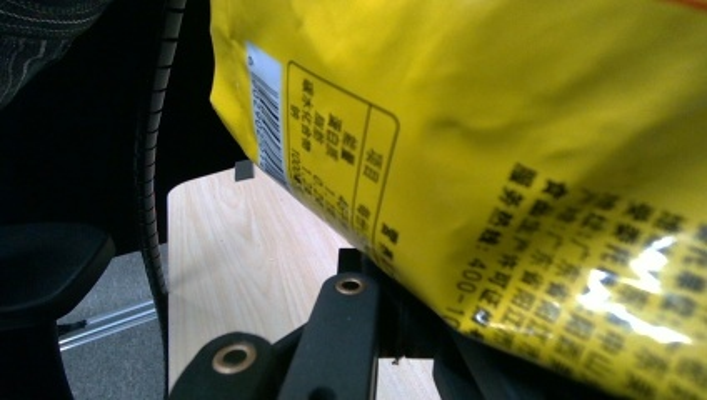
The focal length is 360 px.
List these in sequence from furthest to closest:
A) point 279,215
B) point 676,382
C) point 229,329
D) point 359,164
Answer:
point 279,215 > point 229,329 > point 359,164 > point 676,382

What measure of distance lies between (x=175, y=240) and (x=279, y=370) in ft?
1.000

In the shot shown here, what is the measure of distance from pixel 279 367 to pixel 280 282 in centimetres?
21.5

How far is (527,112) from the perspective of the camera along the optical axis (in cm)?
5.2

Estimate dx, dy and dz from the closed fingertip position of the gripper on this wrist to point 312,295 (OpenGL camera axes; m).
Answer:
(-0.038, -0.062, -0.147)

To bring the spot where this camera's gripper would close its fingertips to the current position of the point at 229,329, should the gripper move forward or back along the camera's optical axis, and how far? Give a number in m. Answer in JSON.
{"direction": "forward", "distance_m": 0.129}

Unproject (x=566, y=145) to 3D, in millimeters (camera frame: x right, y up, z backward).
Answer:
(30, 8, -51)

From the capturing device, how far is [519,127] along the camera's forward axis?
0.175 feet

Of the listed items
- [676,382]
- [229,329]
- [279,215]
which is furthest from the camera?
[279,215]

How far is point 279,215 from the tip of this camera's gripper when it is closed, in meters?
0.246

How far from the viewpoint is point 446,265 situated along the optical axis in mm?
67

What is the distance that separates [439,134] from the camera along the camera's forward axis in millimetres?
59

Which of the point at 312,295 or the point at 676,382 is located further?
the point at 312,295

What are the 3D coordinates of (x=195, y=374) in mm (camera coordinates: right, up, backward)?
(-25, -28, -58)

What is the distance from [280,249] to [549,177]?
0.890 ft

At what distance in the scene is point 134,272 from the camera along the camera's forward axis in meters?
1.278

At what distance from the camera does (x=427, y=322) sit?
0.081 m

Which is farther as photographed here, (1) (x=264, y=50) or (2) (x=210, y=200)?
(2) (x=210, y=200)

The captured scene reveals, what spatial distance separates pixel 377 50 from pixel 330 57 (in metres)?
0.010

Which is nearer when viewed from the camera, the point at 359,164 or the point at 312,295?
the point at 359,164

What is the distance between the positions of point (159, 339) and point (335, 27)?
119.3cm

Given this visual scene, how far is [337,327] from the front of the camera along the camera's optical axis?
0.066 meters

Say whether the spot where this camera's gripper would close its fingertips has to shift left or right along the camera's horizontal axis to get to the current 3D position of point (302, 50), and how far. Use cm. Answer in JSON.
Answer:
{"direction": "left", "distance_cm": 1.9}

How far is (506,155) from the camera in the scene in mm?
55

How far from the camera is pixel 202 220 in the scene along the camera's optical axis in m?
0.352

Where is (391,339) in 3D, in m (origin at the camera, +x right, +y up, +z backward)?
(0.009, -0.032, -0.083)
